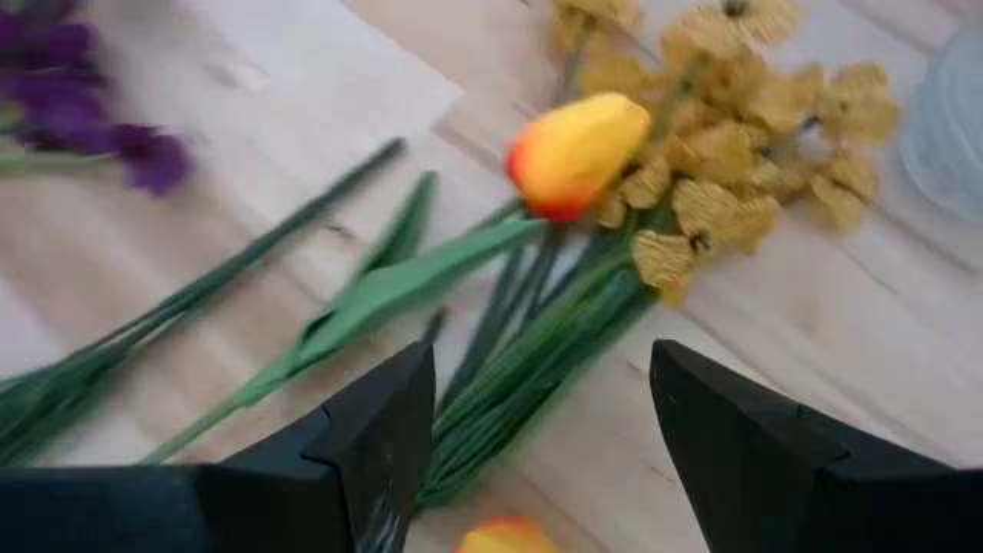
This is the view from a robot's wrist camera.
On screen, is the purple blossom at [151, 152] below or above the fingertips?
above
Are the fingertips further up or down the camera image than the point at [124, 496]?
up
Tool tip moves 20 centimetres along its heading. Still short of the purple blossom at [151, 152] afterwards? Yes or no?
no
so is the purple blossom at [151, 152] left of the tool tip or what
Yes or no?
yes
